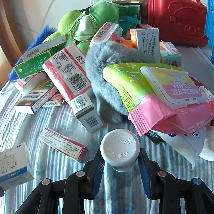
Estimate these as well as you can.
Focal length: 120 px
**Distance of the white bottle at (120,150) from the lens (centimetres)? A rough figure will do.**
9 centimeters.

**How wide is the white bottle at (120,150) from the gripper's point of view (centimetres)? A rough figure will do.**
3 centimeters.

